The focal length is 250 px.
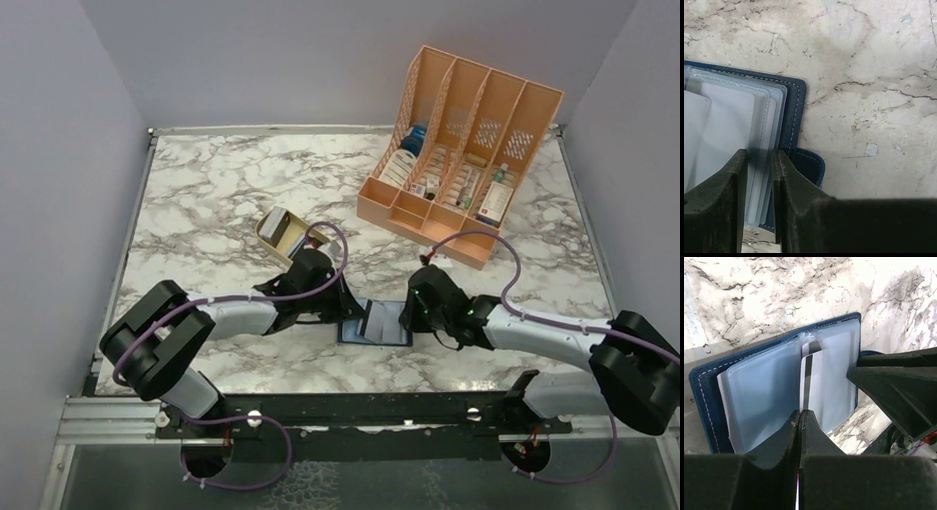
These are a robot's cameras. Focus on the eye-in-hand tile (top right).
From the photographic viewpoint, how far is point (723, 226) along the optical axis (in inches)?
2.56

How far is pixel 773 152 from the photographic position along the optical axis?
0.459ft

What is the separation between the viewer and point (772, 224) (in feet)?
0.533

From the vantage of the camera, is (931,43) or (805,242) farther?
(931,43)

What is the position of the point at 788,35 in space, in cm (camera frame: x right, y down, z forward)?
(-1.2, -5.0, 13.6)

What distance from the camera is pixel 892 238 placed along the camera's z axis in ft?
0.107

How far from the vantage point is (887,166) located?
0.147 metres

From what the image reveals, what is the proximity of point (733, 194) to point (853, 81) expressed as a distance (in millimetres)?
86

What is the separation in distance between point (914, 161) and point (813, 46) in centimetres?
8.2

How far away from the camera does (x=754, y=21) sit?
136 millimetres

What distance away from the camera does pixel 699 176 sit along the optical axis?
0.157 meters

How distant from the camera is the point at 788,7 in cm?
13.2

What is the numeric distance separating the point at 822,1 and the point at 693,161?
12.3cm

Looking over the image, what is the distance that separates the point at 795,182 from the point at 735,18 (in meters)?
0.101

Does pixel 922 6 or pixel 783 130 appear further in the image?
pixel 783 130

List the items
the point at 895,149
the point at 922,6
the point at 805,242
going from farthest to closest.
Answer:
the point at 895,149, the point at 922,6, the point at 805,242

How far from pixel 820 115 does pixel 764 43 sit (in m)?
0.052

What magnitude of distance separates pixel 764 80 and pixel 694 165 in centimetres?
7.3

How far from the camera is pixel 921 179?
146 mm

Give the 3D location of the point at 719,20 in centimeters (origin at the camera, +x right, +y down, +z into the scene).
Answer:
(-5.3, -6.3, 13.9)

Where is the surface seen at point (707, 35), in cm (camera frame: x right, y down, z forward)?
(-6.2, -5.5, 14.3)

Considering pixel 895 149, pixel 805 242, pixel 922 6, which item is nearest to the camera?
pixel 805 242

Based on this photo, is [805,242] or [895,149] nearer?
[805,242]
